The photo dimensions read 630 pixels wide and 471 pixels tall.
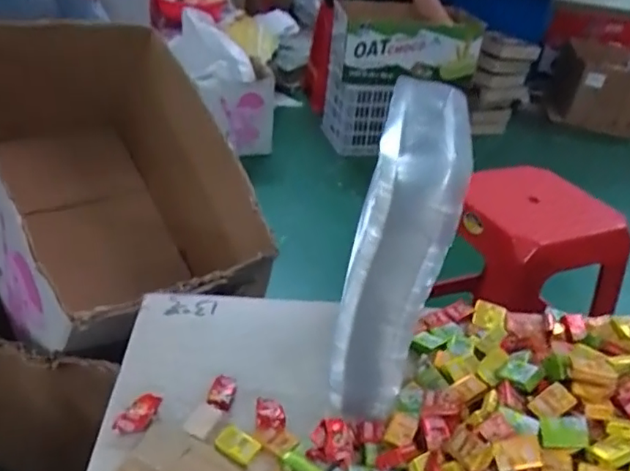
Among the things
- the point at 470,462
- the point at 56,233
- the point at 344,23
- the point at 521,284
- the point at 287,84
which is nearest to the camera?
the point at 470,462

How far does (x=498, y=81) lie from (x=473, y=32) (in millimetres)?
244

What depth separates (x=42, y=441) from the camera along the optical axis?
93.4 centimetres

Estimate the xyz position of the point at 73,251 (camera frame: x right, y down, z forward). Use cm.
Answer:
(-52.0, 3.4, 125.7)

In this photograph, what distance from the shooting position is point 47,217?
117.7 centimetres

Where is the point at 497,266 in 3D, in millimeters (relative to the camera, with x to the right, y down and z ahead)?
(309, 53, 991)

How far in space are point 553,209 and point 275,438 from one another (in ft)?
2.843

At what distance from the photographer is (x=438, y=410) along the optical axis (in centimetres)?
38.7

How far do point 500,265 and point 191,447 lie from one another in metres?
0.738

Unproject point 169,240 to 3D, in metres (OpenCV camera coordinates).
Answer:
(-0.330, 0.012, 1.325)

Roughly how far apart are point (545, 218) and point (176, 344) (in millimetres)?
836

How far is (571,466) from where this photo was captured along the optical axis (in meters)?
0.341

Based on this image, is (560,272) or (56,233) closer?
(560,272)

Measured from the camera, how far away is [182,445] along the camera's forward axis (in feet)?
1.211

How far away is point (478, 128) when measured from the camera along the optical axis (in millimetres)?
2403

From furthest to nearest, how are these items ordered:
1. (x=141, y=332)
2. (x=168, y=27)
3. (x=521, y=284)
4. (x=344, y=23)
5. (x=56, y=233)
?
(x=168, y=27) → (x=344, y=23) → (x=56, y=233) → (x=521, y=284) → (x=141, y=332)

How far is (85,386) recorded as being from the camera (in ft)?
2.820

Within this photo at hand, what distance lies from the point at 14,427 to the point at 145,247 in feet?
1.574

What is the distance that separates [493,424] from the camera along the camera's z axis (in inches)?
13.76

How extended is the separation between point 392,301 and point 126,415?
0.622ft

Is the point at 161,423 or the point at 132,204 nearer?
the point at 161,423

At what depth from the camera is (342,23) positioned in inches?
81.59
